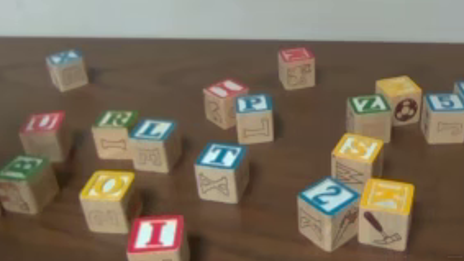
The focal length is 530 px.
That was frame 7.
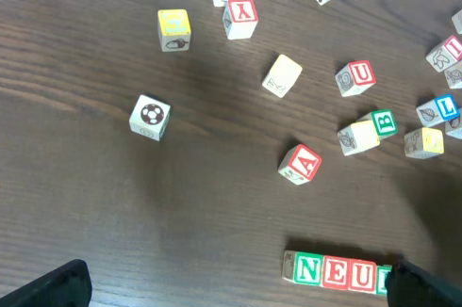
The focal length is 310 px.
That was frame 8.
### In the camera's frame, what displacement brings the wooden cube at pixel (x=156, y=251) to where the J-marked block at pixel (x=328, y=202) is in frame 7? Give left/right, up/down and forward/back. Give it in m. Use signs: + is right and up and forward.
(+0.099, +0.024, +0.027)

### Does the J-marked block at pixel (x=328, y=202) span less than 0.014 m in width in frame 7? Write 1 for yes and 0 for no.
0

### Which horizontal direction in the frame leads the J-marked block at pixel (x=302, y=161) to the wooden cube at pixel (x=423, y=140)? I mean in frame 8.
right

